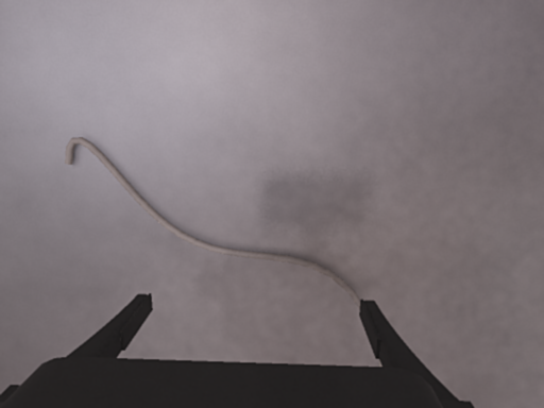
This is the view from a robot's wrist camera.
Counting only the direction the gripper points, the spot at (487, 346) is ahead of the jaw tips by 0.100 metres.
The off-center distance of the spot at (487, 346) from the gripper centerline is 0.163 metres right.
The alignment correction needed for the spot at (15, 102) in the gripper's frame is 0.152 metres left and 0.081 metres up.
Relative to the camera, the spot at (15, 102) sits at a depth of 0.203 metres.
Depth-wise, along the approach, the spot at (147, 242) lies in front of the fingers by 0.092 metres.
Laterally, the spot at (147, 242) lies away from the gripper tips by 0.081 metres left.
